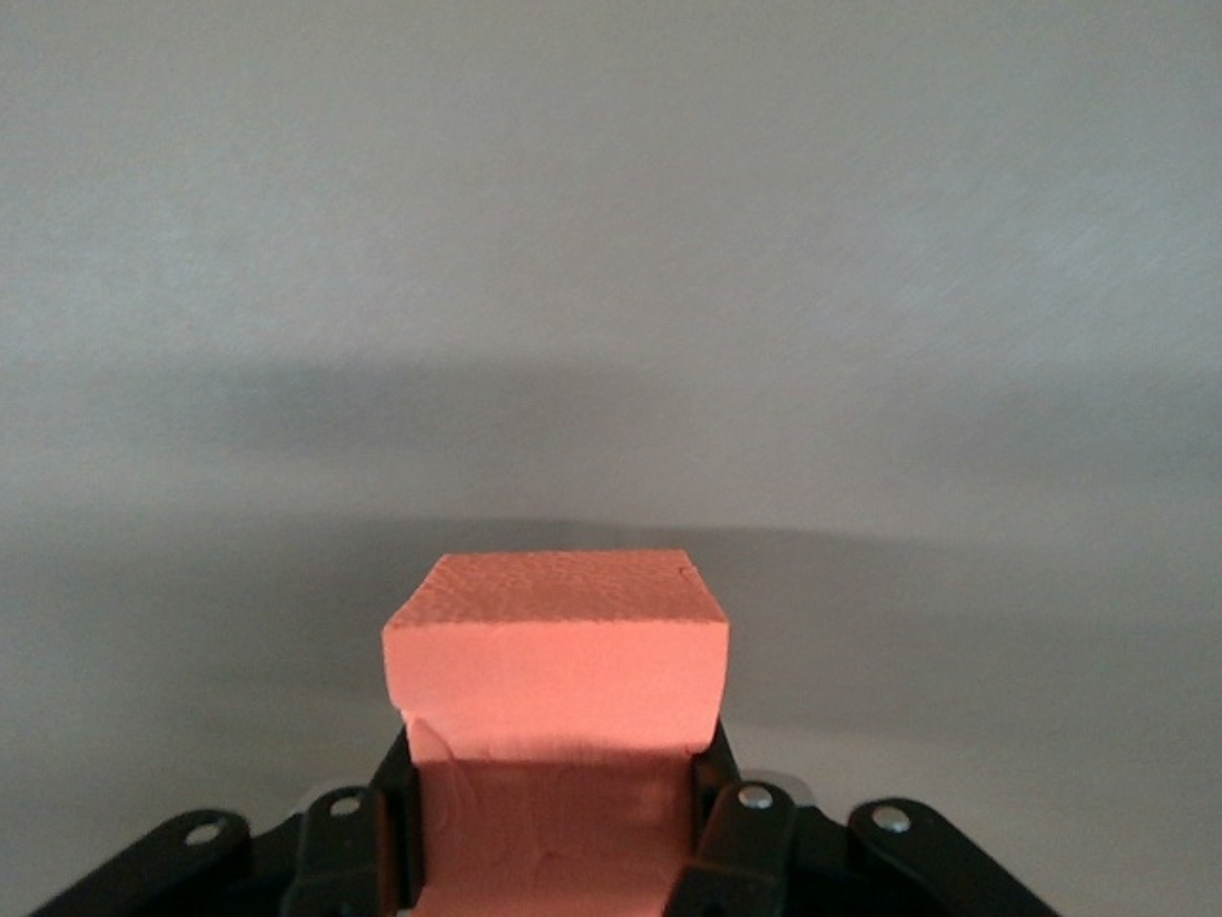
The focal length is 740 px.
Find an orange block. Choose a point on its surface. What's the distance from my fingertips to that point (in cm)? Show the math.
Where the fingertips would meet: pixel (567, 730), depth ~ 16.4 cm
Orange block: pixel (558, 679), depth ~ 12.6 cm
Forward = object depth - fingertip depth = 12.6 - 16.4 = -3.8 cm
Right of the fingertips ~ 0.1 cm
Down from the fingertips ~ -2.3 cm
Distance = sqrt(forward**2 + right**2 + down**2) = sqrt((-3.8)**2 + 0.1**2 + (-2.3)**2) = 4.4 cm
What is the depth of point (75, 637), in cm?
25.4
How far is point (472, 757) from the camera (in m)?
0.127
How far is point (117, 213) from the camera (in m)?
0.229
